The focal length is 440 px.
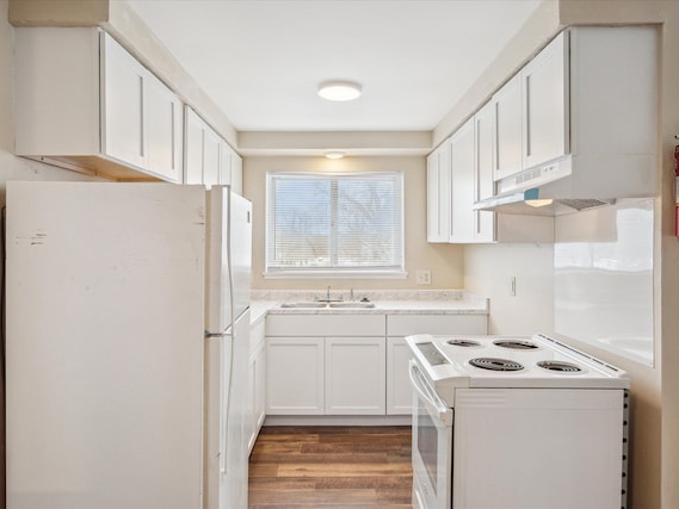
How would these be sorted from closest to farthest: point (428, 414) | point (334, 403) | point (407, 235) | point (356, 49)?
1. point (428, 414)
2. point (356, 49)
3. point (334, 403)
4. point (407, 235)

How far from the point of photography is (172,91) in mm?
2236

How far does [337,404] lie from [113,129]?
7.65 ft

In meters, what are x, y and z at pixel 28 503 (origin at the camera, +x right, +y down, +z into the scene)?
(-1.02, 0.82, 1.44)

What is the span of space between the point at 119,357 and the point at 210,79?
5.56 feet

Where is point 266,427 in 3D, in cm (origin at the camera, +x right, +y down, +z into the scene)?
(-53, 127, 325)

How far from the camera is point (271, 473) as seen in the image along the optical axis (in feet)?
8.42

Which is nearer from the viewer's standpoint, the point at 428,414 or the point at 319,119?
the point at 428,414

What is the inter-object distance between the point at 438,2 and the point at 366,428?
2695 millimetres

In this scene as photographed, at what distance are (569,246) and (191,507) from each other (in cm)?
187

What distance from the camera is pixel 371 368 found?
320 cm

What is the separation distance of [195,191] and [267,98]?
5.22 ft

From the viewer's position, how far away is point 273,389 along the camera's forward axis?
125 inches

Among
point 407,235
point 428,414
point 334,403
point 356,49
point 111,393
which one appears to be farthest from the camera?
point 407,235

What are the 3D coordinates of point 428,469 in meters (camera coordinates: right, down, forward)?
(0.37, 0.88, 1.82)

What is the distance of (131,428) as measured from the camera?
144cm

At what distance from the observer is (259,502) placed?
89.6 inches

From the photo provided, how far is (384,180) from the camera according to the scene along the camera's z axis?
3.97 m

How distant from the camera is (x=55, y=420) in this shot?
1437mm

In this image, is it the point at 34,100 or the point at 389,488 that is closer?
the point at 34,100

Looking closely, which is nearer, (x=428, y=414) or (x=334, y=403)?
(x=428, y=414)

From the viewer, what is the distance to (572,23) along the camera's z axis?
1.59 metres

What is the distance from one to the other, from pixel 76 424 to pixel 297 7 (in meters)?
1.73
